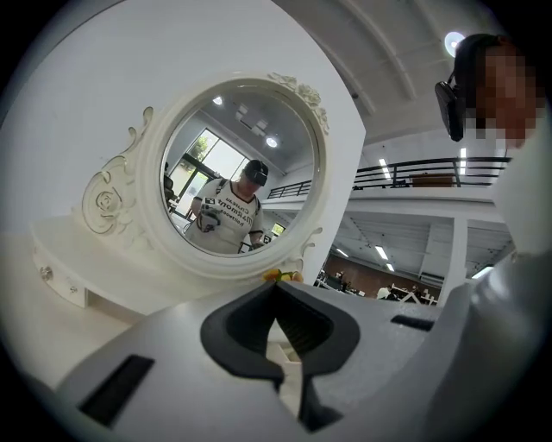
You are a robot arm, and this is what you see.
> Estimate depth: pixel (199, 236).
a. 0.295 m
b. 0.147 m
a
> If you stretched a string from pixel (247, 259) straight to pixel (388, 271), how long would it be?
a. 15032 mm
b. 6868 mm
b
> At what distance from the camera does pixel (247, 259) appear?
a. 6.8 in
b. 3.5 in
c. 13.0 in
c
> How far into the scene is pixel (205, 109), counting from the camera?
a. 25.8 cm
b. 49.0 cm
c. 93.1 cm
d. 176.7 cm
a
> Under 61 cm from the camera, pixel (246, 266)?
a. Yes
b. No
a
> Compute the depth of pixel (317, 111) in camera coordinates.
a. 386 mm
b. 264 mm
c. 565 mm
a
